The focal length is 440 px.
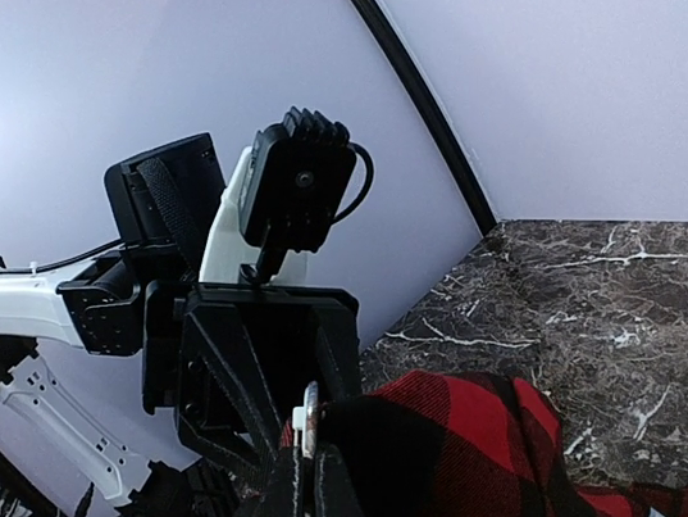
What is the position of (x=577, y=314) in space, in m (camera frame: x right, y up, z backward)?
(0.307, -0.076, -0.520)

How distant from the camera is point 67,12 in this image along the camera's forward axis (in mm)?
521

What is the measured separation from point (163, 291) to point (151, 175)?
0.075m

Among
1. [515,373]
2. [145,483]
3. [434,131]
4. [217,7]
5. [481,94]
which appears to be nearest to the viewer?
[145,483]

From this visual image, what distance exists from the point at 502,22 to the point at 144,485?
80.0 centimetres

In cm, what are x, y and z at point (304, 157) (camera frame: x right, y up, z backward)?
(-1.5, 3.8, -16.0)

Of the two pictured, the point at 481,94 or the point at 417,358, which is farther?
the point at 481,94

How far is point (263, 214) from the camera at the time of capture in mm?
169

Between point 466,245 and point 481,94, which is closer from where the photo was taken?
point 481,94

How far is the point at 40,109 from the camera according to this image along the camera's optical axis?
521 mm

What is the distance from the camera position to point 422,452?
0.395 feet

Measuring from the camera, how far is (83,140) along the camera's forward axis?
55.9cm

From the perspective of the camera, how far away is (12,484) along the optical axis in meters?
0.511

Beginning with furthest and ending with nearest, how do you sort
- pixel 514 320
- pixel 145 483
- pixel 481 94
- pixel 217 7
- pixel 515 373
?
pixel 481 94
pixel 217 7
pixel 514 320
pixel 515 373
pixel 145 483

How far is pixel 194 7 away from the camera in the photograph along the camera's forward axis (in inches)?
24.39

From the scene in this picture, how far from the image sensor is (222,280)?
19.6 cm

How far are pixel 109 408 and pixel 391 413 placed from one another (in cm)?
63.2

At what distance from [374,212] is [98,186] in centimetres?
47.5

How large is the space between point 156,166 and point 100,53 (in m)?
0.509

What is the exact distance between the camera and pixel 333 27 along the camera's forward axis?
2.436 feet

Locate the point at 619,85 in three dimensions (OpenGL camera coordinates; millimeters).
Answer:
(390, 234, -498)

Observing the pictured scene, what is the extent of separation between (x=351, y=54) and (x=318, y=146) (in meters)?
0.693
